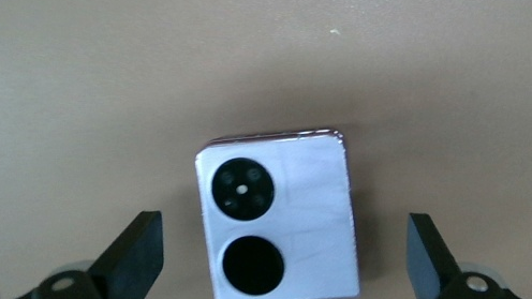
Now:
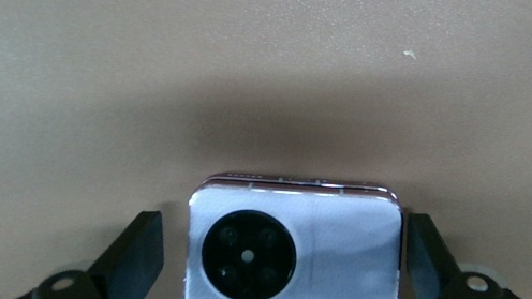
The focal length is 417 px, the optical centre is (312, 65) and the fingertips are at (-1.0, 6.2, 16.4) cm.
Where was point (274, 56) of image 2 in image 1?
[238, 49]
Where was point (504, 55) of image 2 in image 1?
[403, 20]
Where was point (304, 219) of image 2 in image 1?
[275, 158]
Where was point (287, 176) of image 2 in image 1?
[263, 133]
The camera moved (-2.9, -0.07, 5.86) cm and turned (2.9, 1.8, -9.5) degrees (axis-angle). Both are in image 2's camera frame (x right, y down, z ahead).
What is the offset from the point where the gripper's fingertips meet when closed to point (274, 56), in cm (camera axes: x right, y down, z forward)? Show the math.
Match in image 1: (238, 49)
Lens distortion: small
Corrected for the turn = (238, 49) rotated by (-2.9, -1.8, 9.5) degrees = (227, 57)
Parallax in x = 227 - 274 = -47 px
Pixels from centre = 227 - 312 = -85 px
Depth = (focal length * move right - pixels from centre * move ahead) / parallax = (417 * (-2.9) - (-85) * 5.86) / (-47) = (-1209.3 - (-498.1)) / (-47) = -711.2 / (-47) = 15.1 cm
Right of the camera = (x - centre x) * depth / focal length = (274 - 312) * 15.1 / 417 = -1.4 cm
Down from the camera = (y - centre y) * depth / focal length = (56 - 65) * 15.1 / 417 = -0.3 cm
From the fingertips = (right, down, depth) - fingertips = (-1.4, -0.3, 15.1) - (-1.0, 6.2, 16.4) = (-0.4, -6.5, -1.3) cm
Would closing now pinch that exact spot? no
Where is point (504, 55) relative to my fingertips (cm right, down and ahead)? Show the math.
Match in image 1: (403, 20)
Lens distortion: small
Corrected for the turn = (403, 20) rotated by (-2.9, -1.8, 9.5) degrees = (394, 56)
Parallax in x = 394 - 504 = -110 px
Pixels from centre = 394 - 312 = 82 px
Depth = (focal length * move right - pixels from centre * move ahead) / parallax = (417 * (-2.9) - 82 * 5.86) / (-110) = (-1209.3 - 480.52) / (-110) = -1689.82 / (-110) = 15.4 cm
Right of the camera = (x - centre x) * depth / focal length = (504 - 312) * 15.4 / 417 = 7.1 cm
Down from the camera = (y - centre y) * depth / focal length = (55 - 65) * 15.4 / 417 = -0.4 cm
From the fingertips = (right, down, depth) - fingertips = (7.1, -0.4, 15.4) - (-1.0, 6.2, 16.4) = (8.1, -6.6, -1.0) cm
Would closing now pinch that exact spot? no
